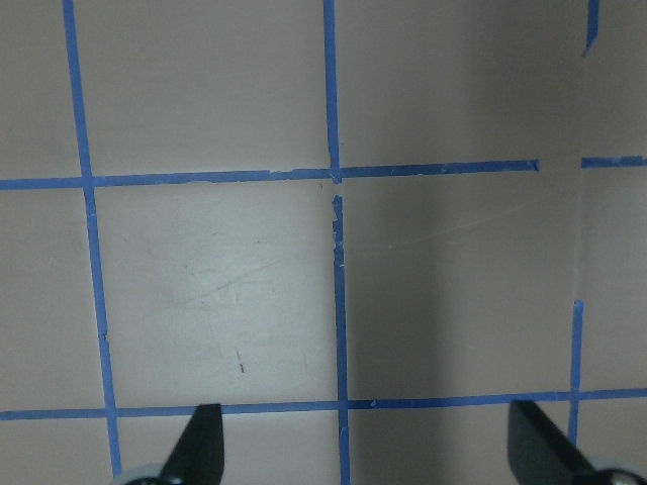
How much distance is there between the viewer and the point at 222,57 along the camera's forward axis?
434 millimetres

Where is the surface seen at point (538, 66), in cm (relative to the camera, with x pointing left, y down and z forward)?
(-19.7, -16.6, 43.6)

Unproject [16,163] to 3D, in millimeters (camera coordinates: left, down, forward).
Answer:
(297, -78, 448)

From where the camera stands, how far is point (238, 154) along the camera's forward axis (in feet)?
1.47

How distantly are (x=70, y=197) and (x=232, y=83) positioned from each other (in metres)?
0.19

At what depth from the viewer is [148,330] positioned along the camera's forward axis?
475mm

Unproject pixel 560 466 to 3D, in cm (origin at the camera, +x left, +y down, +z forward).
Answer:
(-5.6, 5.3, 11.1)

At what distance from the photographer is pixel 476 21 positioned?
16.93 inches

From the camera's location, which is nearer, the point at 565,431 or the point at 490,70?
the point at 490,70

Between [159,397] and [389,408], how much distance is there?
0.24 metres

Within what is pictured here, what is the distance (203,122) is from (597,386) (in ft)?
1.57

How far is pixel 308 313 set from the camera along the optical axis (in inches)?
18.60

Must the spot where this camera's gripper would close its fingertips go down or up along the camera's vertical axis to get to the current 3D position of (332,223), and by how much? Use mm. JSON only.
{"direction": "up", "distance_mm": 78}

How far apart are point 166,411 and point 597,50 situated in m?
0.55

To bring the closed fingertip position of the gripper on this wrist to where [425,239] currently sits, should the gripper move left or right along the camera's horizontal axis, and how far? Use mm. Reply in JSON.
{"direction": "right", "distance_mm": 85}

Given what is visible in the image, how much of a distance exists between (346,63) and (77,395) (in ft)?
1.41

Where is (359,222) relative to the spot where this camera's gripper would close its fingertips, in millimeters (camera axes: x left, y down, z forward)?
(-20, -79, 298)

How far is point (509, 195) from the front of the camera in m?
0.45

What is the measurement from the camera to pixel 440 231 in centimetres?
46.0

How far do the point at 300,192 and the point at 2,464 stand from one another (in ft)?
1.41

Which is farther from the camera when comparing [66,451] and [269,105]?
[66,451]

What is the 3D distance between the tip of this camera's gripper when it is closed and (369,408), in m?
0.35

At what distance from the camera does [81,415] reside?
0.49 m

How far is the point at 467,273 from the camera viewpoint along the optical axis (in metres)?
0.47

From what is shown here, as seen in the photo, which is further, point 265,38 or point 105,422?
point 105,422
